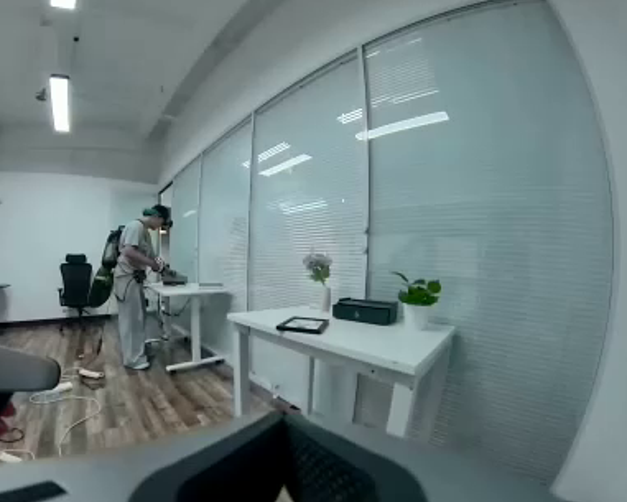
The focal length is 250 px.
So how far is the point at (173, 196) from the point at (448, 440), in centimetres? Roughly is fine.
427cm

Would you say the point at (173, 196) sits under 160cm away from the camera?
no

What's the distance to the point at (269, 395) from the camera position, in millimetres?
1663mm

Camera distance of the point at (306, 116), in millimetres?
1706mm

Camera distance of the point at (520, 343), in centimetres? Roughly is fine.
79cm

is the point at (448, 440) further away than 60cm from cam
yes

